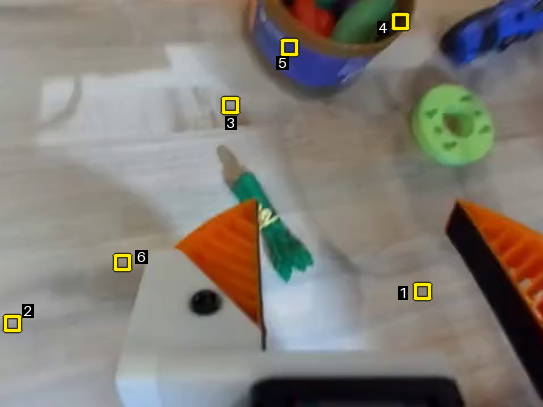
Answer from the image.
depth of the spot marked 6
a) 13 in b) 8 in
a
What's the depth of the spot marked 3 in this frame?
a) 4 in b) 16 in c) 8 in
b
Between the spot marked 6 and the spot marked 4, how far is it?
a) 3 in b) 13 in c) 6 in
b
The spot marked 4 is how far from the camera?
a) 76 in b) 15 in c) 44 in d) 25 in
b
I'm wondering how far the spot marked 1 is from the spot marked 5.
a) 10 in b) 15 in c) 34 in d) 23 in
a
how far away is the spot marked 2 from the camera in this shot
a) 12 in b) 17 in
a
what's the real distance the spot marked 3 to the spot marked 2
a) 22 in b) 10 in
b
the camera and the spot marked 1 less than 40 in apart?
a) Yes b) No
a
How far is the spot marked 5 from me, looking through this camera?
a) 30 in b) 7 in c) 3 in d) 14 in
d
